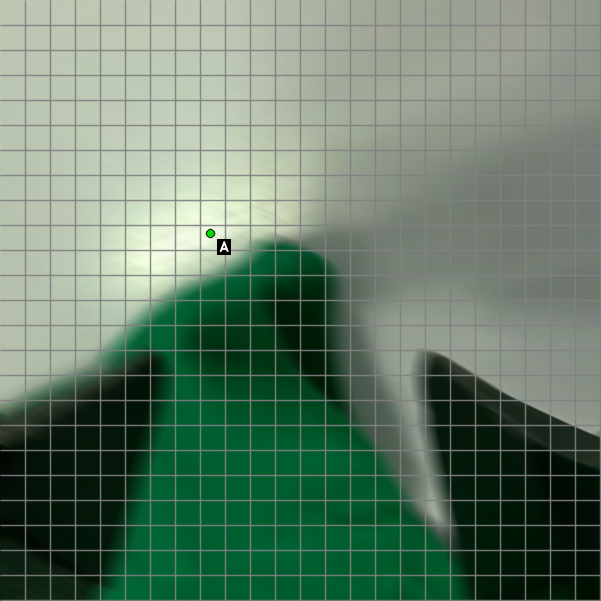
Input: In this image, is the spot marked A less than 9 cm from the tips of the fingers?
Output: Yep
